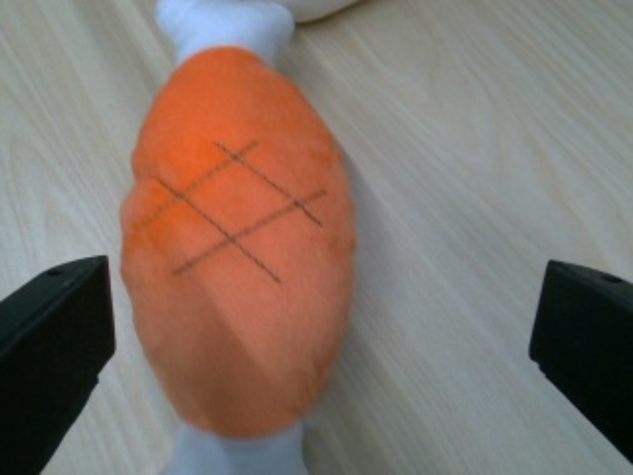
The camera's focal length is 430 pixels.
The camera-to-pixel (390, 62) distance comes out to 19.9 centimeters.
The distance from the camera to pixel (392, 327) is 16.3 centimeters.
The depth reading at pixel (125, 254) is 12.3 centimeters.
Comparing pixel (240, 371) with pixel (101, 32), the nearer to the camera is pixel (240, 371).
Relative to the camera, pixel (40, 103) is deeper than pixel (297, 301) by 6.7 centimeters.
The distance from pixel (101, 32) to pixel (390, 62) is 13.9 centimeters.
